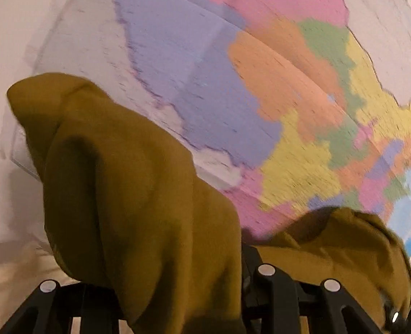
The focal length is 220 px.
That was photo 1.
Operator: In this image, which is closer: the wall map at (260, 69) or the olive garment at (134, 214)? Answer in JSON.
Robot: {"value": "olive garment"}
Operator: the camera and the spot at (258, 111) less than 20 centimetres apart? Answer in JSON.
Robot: {"value": false}
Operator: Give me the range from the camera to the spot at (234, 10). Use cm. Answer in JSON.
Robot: {"value_cm": 24.8}
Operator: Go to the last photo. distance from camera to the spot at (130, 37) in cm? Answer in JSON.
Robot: {"value_cm": 25.6}
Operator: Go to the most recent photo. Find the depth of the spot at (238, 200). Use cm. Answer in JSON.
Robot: {"value_cm": 33.8}
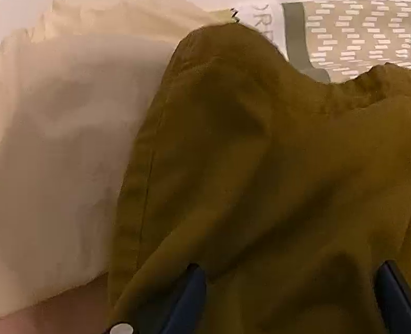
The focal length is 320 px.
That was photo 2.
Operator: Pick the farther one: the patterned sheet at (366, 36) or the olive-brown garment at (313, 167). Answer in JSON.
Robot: {"value": "patterned sheet"}
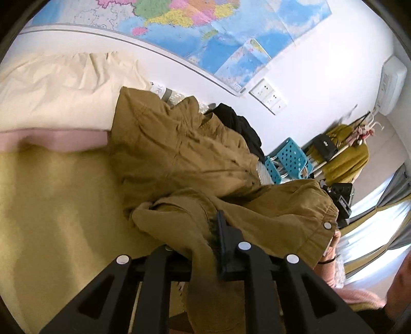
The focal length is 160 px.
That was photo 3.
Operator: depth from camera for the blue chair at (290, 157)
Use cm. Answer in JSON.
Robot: {"value_cm": 91.3}
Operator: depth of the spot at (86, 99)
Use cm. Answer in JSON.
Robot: {"value_cm": 17.2}
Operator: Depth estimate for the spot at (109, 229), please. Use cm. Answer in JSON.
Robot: {"value_cm": 19.5}
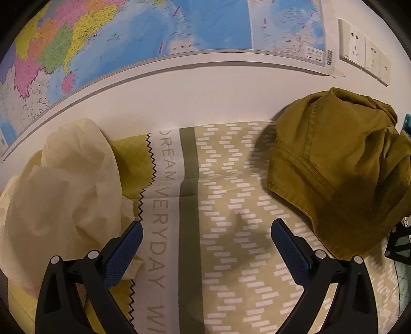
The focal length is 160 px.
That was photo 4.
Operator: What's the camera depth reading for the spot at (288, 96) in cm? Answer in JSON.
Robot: {"value_cm": 19.8}
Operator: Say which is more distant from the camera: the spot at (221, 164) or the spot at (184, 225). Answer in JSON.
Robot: {"value": "spot at (221, 164)"}
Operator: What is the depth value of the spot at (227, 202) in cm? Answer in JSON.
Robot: {"value_cm": 17.8}
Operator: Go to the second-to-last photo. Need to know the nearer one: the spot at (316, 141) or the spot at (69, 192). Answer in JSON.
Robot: {"value": "spot at (69, 192)"}
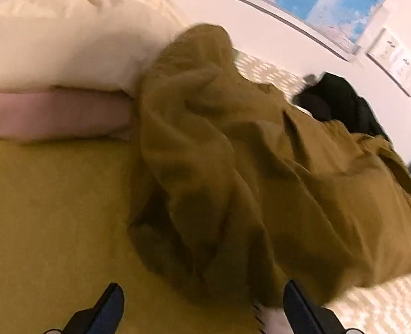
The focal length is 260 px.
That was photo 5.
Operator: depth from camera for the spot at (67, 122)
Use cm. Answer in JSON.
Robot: {"value_cm": 17.4}
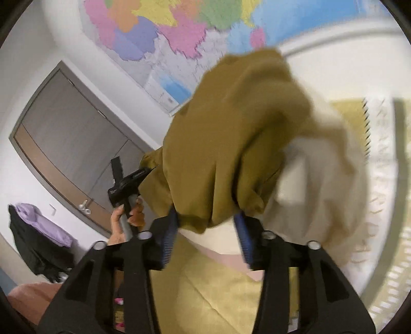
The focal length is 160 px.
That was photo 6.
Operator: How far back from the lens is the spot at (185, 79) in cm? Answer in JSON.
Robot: {"value_cm": 39.3}
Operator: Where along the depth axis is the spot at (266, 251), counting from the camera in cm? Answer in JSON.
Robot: {"value_cm": 6.8}
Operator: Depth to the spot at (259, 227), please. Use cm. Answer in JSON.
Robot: {"value_cm": 8.6}
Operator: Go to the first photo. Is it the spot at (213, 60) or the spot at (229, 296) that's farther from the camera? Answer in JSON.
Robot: {"value": "spot at (213, 60)"}
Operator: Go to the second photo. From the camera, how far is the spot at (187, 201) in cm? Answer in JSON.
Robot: {"value_cm": 12.5}
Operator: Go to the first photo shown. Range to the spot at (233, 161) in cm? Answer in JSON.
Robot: {"value_cm": 32.0}
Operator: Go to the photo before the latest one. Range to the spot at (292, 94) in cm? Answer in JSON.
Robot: {"value_cm": 47.7}
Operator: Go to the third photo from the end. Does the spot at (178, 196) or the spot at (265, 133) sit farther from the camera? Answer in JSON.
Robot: {"value": "spot at (265, 133)"}
